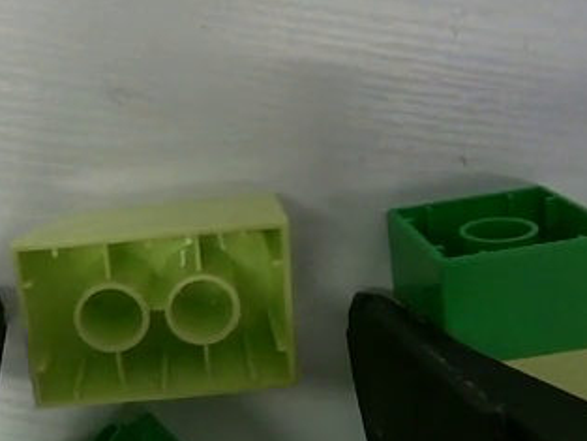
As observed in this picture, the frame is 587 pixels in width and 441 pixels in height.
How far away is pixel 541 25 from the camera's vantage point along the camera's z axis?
0.147 m

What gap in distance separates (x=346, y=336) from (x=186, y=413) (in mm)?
38

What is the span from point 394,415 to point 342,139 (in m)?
0.052

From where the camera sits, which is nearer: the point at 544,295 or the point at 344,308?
the point at 544,295

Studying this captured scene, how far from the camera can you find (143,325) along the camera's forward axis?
0.127m

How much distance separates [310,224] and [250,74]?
0.106 feet

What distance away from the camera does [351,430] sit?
0.166 meters

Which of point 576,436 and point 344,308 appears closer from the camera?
point 576,436

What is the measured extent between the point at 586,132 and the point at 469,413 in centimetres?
8.0

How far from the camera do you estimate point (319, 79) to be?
0.469 feet

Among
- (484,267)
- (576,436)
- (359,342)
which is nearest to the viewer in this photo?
(576,436)

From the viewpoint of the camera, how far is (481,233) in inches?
5.52

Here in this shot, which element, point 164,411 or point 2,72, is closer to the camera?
point 2,72

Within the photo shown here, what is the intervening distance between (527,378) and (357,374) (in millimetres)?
53

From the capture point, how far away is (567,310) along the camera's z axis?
0.128 meters

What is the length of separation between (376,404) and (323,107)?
0.056 m

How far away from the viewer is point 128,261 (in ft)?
0.418

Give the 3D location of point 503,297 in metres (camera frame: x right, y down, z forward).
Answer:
(0.033, 0.012, 0.126)

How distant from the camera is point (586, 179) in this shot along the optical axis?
0.157 meters

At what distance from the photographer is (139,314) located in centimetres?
12.9

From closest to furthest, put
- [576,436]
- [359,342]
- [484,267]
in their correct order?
[576,436] → [484,267] → [359,342]

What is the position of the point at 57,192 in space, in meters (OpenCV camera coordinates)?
(-0.046, -0.006, 0.140)

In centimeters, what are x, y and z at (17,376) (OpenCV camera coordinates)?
(-5.8, 3.3, 15.0)
